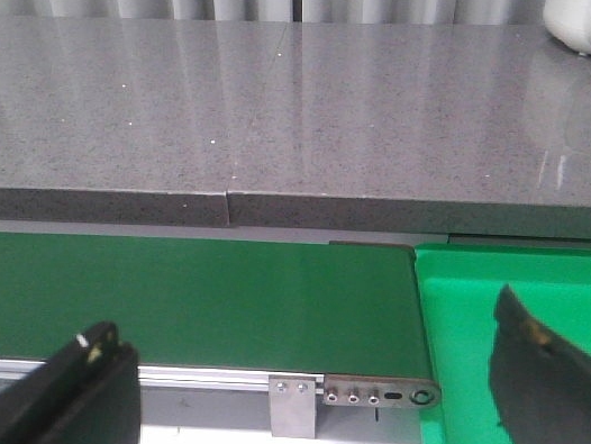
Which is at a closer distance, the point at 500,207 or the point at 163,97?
the point at 500,207

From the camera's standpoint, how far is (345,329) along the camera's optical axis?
0.428m

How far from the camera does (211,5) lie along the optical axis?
42.94 inches

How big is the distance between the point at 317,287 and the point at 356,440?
12.1 centimetres

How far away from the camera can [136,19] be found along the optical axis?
1081mm

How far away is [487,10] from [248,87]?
22.07 inches

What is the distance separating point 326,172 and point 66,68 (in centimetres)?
49.9

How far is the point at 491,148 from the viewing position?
0.619 m

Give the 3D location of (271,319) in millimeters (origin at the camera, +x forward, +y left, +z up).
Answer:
(438, 19, -77)

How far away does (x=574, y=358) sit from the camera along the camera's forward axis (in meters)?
0.092

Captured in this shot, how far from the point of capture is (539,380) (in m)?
0.095

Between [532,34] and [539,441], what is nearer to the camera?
[539,441]

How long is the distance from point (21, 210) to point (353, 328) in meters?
0.364

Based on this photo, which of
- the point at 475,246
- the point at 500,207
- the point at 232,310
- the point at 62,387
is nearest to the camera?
the point at 62,387

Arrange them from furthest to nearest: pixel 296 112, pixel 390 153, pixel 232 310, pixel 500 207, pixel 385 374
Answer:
pixel 296 112 → pixel 390 153 → pixel 500 207 → pixel 232 310 → pixel 385 374

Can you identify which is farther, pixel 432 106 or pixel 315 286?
pixel 432 106

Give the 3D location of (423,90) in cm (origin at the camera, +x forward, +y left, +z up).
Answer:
(77.0, -17.8, 18.4)

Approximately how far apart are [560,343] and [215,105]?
0.670m

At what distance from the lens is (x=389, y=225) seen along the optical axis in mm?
552

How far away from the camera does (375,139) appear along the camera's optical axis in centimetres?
63.9

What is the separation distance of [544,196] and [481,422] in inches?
8.86

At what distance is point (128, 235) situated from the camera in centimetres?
57.7

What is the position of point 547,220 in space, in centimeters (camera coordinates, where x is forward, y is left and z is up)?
(53.4, -24.2, 0.1)
